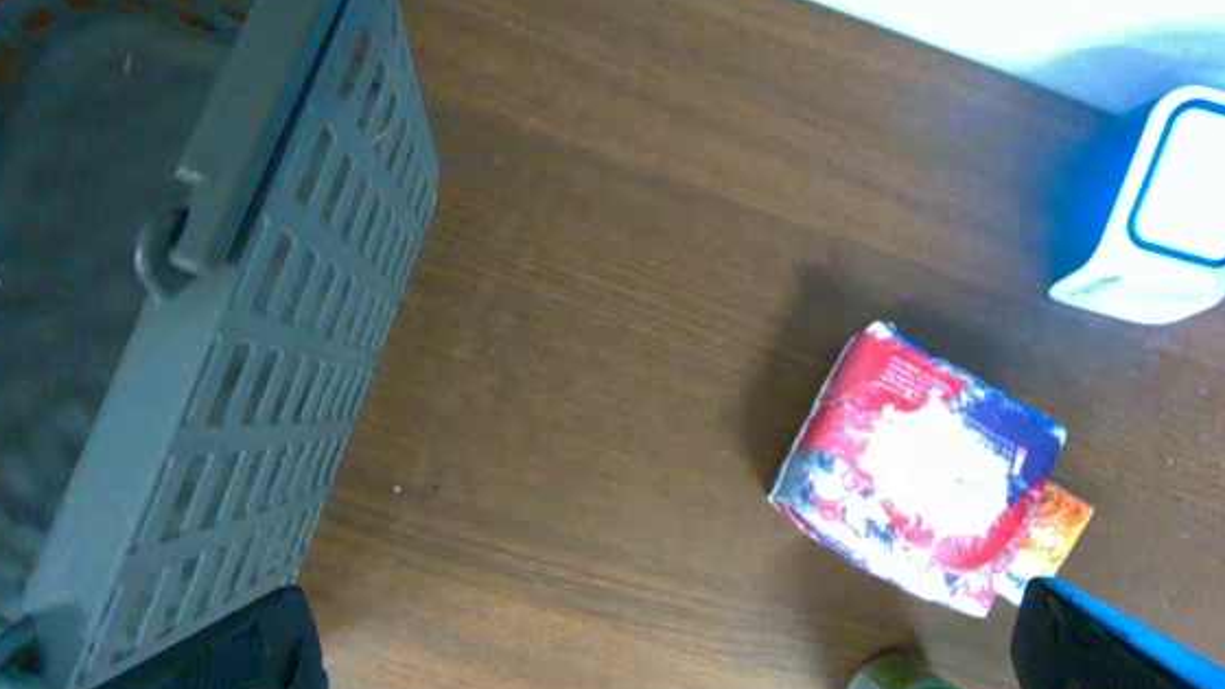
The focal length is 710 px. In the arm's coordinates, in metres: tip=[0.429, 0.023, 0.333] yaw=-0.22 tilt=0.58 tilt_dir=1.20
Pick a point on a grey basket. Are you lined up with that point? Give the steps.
Grey basket: at (204, 154)
Spot straight below the gripper: (613, 491)
Gap right in the image ≈ -0.105 m
Gap up in the image ≈ 0.092 m
Image right, in the arm's axes = (cos(yaw), sin(yaw)) = (cos(-0.22), sin(-0.22)) = (0.976, -0.218)
Image up, in the arm's axes = (-sin(yaw), cos(yaw)) = (0.218, 0.976)
Move = gap right * image right + gap up * image up = -0.105 * (0.976, -0.218) + 0.092 * (0.218, 0.976) = (-0.082, 0.113) m
New position = tip + move = (0.429, 0.023) + (-0.082, 0.113) = (0.347, 0.136) m
Distance to move = sqrt((-0.082)^2 + 0.113^2) = 0.140 m
Lined up (within 0.02 m)? 0.140 >= 0.02, so no
